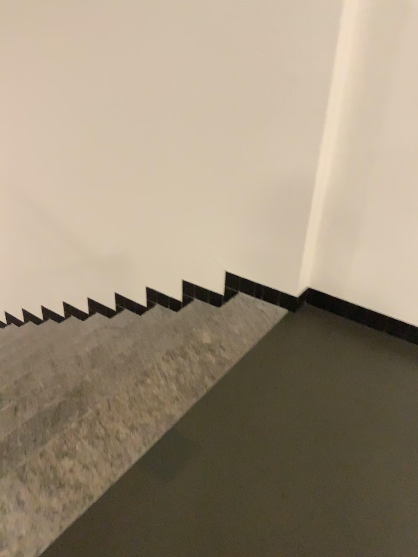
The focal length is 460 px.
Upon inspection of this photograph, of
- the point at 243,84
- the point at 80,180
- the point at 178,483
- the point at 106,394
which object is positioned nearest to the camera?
the point at 178,483

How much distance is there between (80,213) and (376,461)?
92.9 inches

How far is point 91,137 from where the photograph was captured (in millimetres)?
2795

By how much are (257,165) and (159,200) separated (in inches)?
27.6

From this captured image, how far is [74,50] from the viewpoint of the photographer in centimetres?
260

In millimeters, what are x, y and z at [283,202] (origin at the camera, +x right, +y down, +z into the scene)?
(356, -333, 2207)

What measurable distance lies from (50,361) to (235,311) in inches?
44.9

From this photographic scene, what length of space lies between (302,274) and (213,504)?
127 cm

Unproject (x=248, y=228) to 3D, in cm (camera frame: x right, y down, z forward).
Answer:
(21, -23, 239)

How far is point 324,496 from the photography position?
149 cm

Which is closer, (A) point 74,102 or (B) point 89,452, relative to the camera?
(B) point 89,452

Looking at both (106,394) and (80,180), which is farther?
(80,180)

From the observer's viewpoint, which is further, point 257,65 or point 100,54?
point 100,54

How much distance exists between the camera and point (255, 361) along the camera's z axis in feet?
6.74

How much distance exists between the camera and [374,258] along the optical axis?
2.18 metres

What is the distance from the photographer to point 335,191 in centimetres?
218

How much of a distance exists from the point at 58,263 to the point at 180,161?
1543 mm

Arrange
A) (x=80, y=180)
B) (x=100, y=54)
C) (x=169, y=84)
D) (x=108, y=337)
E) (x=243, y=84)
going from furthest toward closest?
(x=80, y=180), (x=108, y=337), (x=100, y=54), (x=169, y=84), (x=243, y=84)

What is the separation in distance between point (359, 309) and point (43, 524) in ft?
5.46

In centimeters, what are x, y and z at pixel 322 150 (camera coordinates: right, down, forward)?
(52, -56, 212)

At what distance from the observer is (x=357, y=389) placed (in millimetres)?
1921

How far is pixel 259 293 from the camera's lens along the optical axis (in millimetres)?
2531

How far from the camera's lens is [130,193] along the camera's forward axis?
2793mm
